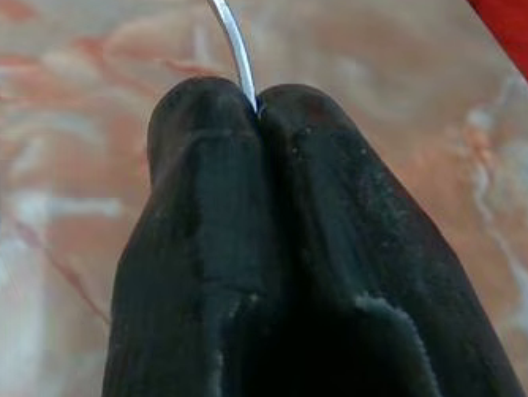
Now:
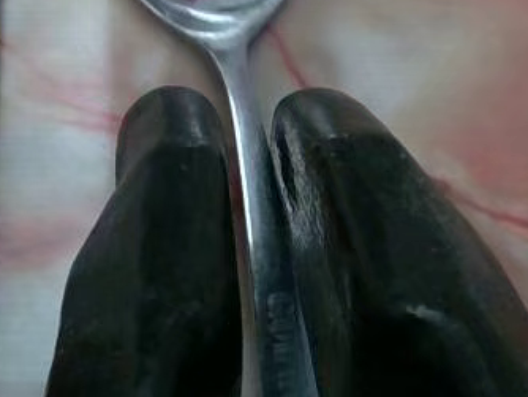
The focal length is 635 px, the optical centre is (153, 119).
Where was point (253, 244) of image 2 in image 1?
out of view
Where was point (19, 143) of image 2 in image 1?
out of view
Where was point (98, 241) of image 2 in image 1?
on the gripper
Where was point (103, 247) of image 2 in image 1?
on the gripper
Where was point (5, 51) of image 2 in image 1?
out of view
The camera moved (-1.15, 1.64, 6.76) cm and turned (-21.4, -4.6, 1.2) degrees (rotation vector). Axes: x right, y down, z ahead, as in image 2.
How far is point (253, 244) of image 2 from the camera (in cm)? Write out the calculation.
In image 1: out of view, so can't triangulate
Depth by eye ≈ 10.4 cm
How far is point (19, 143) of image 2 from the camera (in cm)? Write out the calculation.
In image 1: out of view, so can't triangulate
Depth by eye ≈ 11.1 cm
